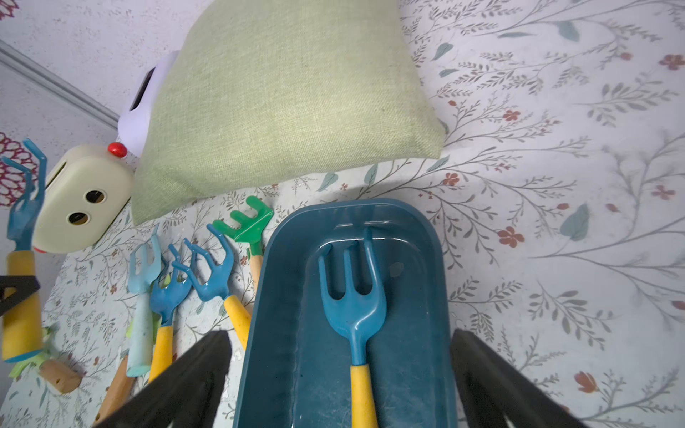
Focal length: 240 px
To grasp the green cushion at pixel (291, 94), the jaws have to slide left.
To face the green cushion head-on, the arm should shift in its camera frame up.
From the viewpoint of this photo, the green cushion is 232 millimetres away.
